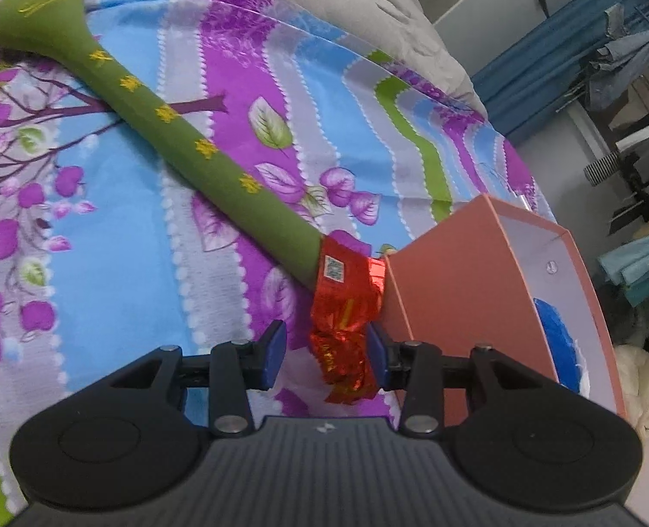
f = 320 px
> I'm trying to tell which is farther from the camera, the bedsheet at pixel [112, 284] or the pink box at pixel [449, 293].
The pink box
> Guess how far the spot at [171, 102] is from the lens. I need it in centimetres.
~20.1 cm
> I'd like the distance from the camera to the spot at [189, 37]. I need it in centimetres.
~23.2 cm
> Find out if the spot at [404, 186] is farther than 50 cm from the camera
Nope
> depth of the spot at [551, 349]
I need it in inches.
~11.2 in
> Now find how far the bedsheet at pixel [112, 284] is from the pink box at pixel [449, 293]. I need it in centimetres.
~19.3 cm
